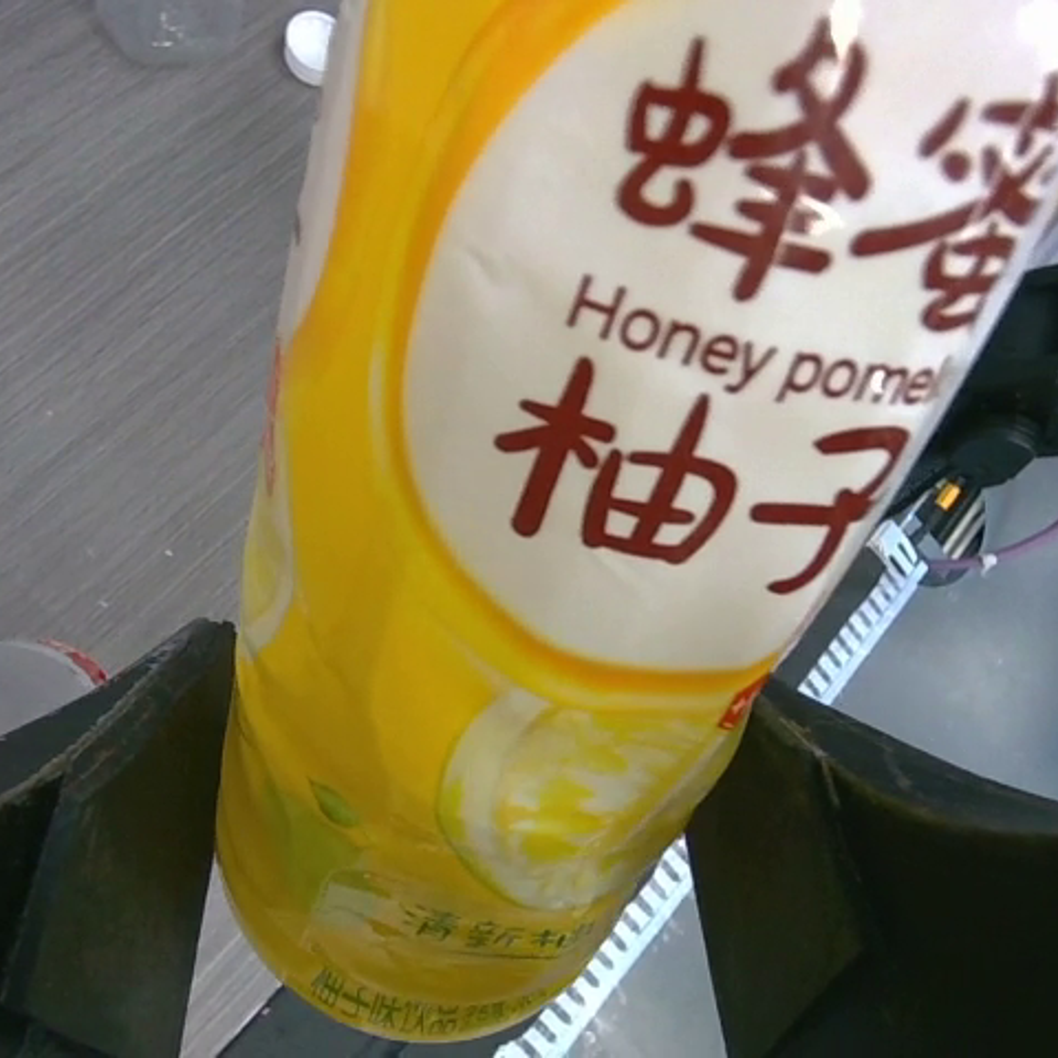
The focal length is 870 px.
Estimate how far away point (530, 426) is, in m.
0.07
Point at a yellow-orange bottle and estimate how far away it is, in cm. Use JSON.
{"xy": [653, 270], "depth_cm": 6.2}
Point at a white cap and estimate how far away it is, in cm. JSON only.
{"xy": [305, 38], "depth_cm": 41.6}
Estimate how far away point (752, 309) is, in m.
0.06
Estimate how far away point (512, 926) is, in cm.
10.9
